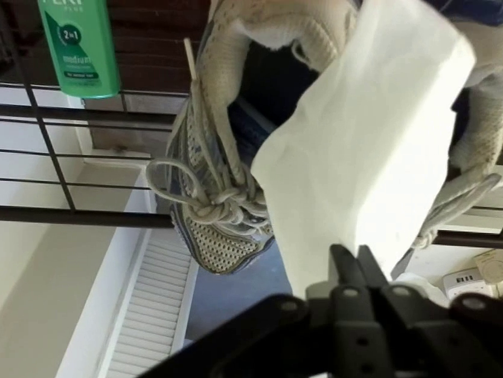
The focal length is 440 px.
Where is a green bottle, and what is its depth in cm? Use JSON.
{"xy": [75, 19], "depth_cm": 25.8}
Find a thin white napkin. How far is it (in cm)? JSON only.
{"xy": [349, 168], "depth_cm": 16.0}
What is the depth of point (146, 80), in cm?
63.8
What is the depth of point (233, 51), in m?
0.20
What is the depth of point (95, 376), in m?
1.26
